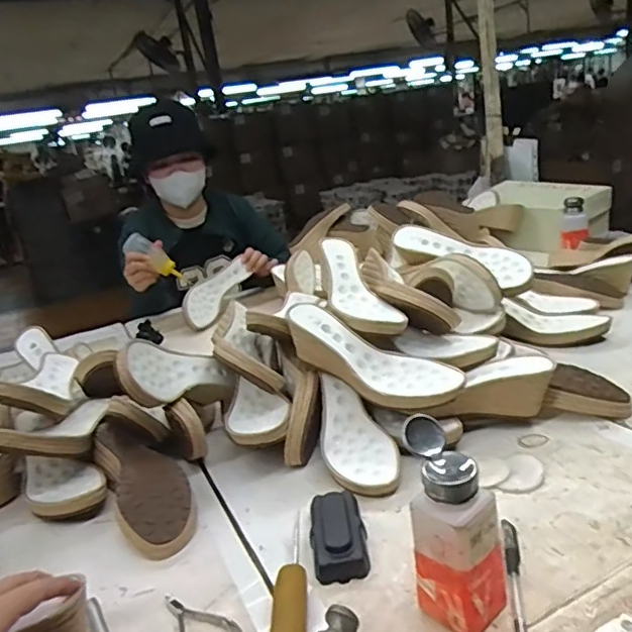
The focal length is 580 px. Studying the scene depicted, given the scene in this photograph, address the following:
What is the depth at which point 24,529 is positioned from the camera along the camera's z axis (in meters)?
0.657

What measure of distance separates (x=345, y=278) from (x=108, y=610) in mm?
489

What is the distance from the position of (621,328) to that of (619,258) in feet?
0.663

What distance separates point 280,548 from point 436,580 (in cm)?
18.1

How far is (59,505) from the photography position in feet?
2.092

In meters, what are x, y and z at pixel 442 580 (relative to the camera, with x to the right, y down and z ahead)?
(0.095, 0.198, 0.433)

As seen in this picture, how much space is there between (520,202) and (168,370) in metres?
1.075

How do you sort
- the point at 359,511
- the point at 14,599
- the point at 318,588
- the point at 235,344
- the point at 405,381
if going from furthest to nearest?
the point at 235,344 > the point at 405,381 > the point at 359,511 > the point at 318,588 > the point at 14,599

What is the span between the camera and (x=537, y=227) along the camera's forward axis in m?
1.417

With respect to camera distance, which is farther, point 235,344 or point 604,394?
point 235,344

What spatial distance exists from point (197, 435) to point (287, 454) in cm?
11.0

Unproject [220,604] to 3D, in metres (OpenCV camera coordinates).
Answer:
(-0.084, 0.255, 0.510)

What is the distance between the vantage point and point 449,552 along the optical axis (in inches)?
16.44

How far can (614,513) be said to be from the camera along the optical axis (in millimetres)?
543

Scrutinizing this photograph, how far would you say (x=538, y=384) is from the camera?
2.200ft

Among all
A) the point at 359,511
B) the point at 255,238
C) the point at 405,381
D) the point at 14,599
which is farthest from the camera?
the point at 255,238

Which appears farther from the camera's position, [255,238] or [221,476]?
[255,238]

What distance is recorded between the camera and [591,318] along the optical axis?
0.930m

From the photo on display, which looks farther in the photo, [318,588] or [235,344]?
[235,344]

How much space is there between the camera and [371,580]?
1.683 ft

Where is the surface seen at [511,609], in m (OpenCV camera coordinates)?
(0.153, 0.230, 0.453)

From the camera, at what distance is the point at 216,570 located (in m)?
0.549

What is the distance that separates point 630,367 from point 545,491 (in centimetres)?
31.3
